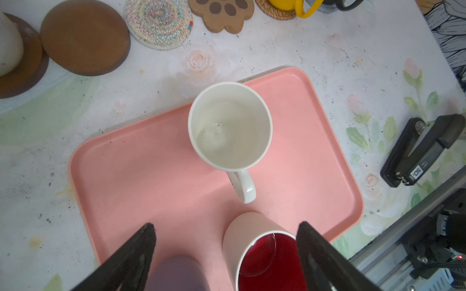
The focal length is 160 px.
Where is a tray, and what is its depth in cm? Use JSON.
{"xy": [141, 178], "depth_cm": 22.6}
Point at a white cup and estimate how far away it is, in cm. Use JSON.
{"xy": [235, 108], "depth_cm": 19.9}
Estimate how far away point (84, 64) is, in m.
0.227
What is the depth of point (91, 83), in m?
0.235
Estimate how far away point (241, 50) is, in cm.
28.9
